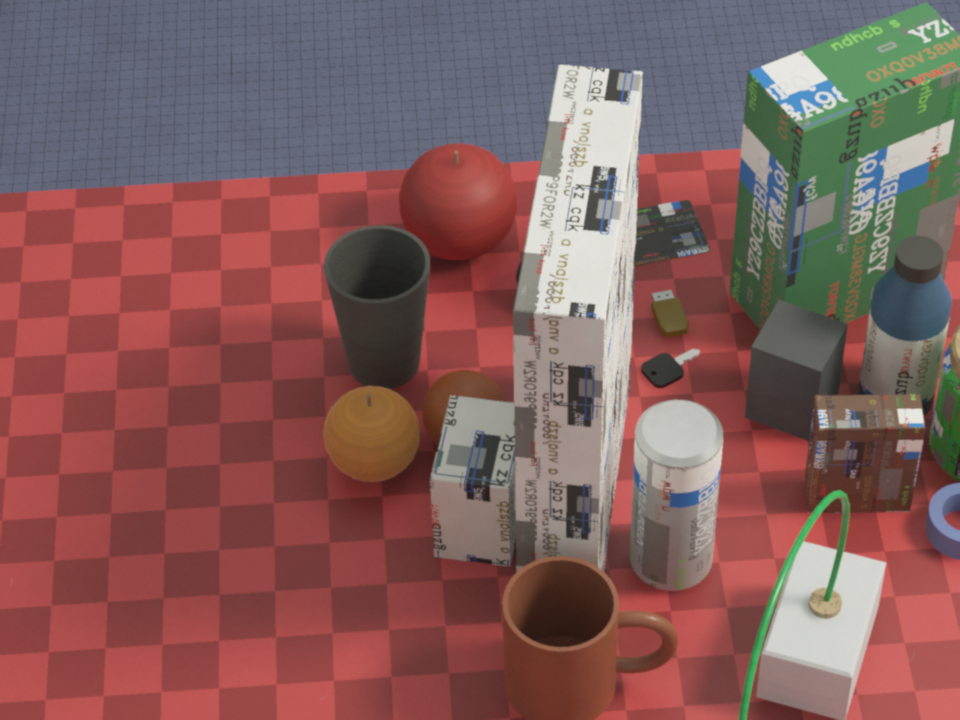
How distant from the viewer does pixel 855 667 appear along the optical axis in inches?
57.96

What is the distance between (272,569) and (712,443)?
1.008 ft

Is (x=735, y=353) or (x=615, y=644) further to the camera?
(x=735, y=353)

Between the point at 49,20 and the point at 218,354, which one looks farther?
the point at 49,20

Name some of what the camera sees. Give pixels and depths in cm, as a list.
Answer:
- box (576, 317): 133.7 cm
- block (794, 367): 160.3 cm

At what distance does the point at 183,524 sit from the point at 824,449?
41.9cm

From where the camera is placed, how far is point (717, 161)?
1.826 meters

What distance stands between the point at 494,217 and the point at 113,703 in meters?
0.438

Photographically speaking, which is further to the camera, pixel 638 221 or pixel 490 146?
pixel 490 146

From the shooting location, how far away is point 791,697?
59.12 inches

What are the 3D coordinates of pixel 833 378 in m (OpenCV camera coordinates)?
(0.236, 0.012, 1.639)

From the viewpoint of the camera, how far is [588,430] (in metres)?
1.408

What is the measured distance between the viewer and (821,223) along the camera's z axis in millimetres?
1620

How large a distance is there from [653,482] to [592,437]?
92 mm

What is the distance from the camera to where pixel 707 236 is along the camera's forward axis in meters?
1.776

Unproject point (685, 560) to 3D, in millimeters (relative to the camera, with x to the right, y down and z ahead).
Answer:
(129, 126, 1542)

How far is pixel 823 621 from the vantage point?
1.490 meters

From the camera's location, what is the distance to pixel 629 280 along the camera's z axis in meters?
1.548
